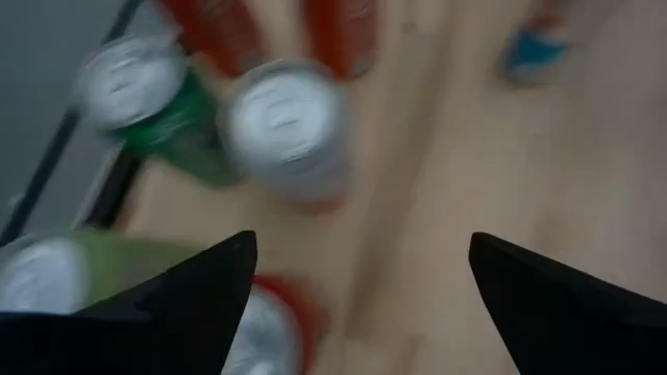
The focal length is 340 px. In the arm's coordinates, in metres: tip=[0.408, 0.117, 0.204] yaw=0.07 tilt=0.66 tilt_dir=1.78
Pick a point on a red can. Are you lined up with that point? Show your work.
Red can: at (341, 20)
Where the gripper would land if lowered vertically: (373, 279)
Gap right in the image ≈ -0.013 m
Gap up in the image ≈ 0.148 m
Image right, in the arm's axes = (cos(yaw), sin(yaw)) = (cos(0.07), sin(0.07)) = (0.998, 0.070)
Image up, in the arm's axes = (-sin(yaw), cos(yaw)) = (-0.070, 0.998)
Move = gap right × image right + gap up × image up = -0.013 × (0.998, 0.070) + 0.148 × (-0.070, 0.998) = (-0.023, 0.147) m
Goal = tip + move = (0.408, 0.117) + (-0.023, 0.147) = (0.385, 0.264) m
Distance to move = √((-0.023)² + 0.147²) = 0.149 m
Lined up (within 0.02 m)? 0.149 ≥ 0.02, so no
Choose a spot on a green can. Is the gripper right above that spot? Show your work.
Green can: at (147, 100)
Where the gripper would land if lowered vertically: (373, 279)
Gap right in the image ≈ -0.107 m
Gap up in the image ≈ 0.079 m
Image right, in the arm's axes = (cos(yaw), sin(yaw)) = (cos(0.07), sin(0.07)) = (0.998, 0.070)
Image up, in the arm's axes = (-sin(yaw), cos(yaw)) = (-0.070, 0.998)
Move = gap right × image right + gap up × image up = -0.107 × (0.998, 0.070) + 0.079 × (-0.070, 0.998) = (-0.112, 0.071) m
Goal = tip + move = (0.408, 0.117) + (-0.112, 0.071) = (0.296, 0.188) m
Distance to move = √((-0.112)² + 0.071²) = 0.133 m
Lined up (within 0.02 m)? 0.133 ≥ 0.02, so no
